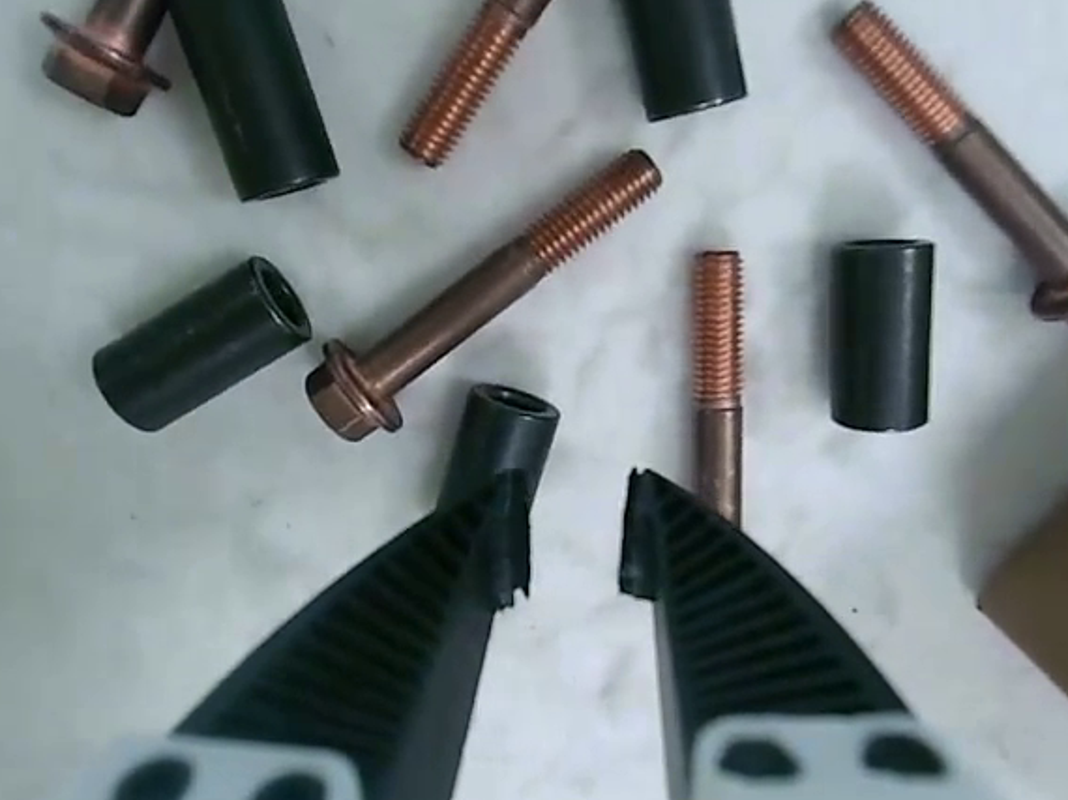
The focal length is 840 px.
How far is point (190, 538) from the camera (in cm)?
16.8
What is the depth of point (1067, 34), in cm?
15.5
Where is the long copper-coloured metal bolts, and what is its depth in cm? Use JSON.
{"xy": [491, 287], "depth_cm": 15.0}
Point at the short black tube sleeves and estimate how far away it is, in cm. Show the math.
Pixel: (203, 343)
Endpoints: (107, 403), (293, 290)
Apparent span = √((293 − 107)² + (403 − 290)²) = 218 px
Actual span ≈ 3.6 cm
Distance from the camera = focal length × actual span / apparent span = 840 × 3.6 / 218 = 13.9 cm
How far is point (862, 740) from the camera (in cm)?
7.8
